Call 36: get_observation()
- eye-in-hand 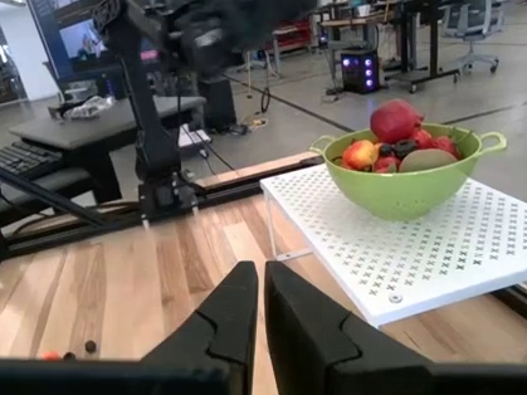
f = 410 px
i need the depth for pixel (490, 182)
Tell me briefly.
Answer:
Pixel (490, 182) sits about 245.9 cm away.
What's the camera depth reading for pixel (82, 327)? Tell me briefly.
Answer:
I'd estimate 56.5 cm.
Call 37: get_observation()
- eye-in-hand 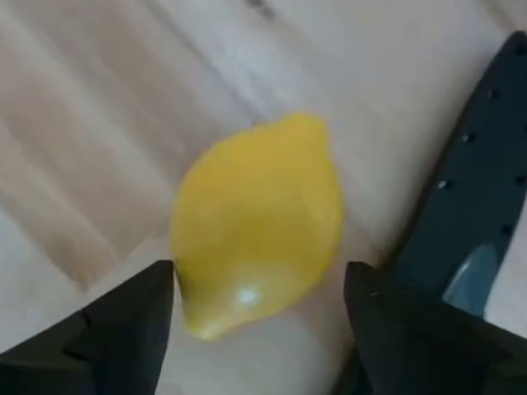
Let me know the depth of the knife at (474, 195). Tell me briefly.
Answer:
Its depth is about 13.1 cm.
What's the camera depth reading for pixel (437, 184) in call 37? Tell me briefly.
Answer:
Looks like 13.0 cm.
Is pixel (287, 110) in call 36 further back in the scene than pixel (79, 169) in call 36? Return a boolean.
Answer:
true
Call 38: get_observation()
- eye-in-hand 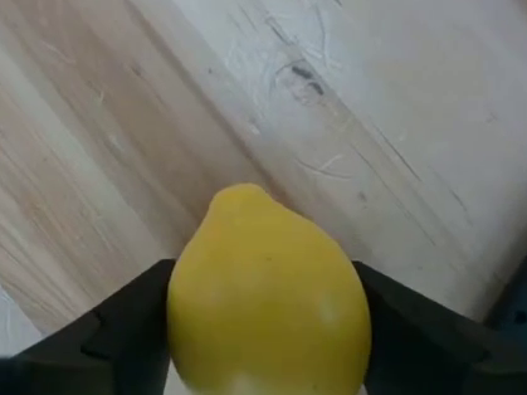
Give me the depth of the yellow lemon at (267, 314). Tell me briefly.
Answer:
Somewhere near 7.5 cm.
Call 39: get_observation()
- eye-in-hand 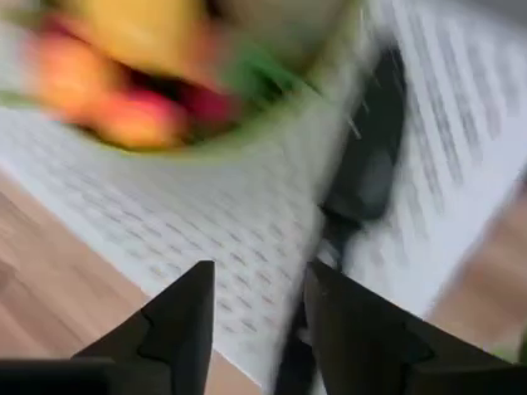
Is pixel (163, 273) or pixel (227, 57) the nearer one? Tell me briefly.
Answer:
Closer: pixel (227, 57)
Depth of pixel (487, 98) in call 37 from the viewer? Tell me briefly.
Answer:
13.3 cm.
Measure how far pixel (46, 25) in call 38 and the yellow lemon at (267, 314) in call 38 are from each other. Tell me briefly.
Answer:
I get 9.4 cm.
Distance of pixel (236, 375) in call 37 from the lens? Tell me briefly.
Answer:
The camera is 13.3 cm from pixel (236, 375) in call 37.
